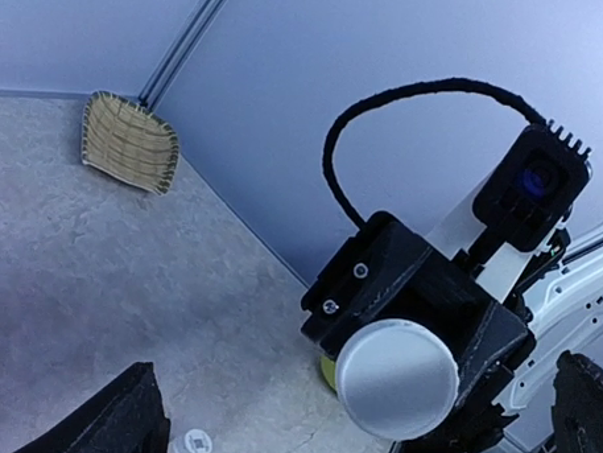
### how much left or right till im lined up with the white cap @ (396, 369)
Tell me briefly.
Approximately 1 centimetre to the right.

